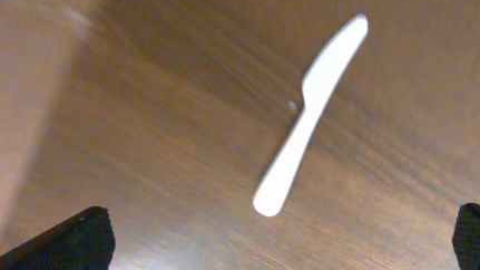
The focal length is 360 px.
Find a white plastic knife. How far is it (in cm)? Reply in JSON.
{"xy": [325, 71], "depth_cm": 28.6}
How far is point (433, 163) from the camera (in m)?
0.273
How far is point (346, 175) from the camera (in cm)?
28.5
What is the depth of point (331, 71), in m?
0.285
